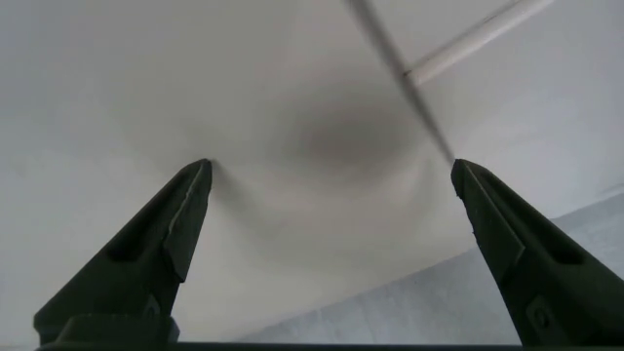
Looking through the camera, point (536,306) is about 8.0 centimetres away.
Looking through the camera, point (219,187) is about 15.2 centimetres away.
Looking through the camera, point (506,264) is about 9.1 centimetres away.
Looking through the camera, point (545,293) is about 7.7 centimetres away.
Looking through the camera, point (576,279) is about 7.2 centimetres away.
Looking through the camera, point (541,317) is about 7.8 centimetres away.
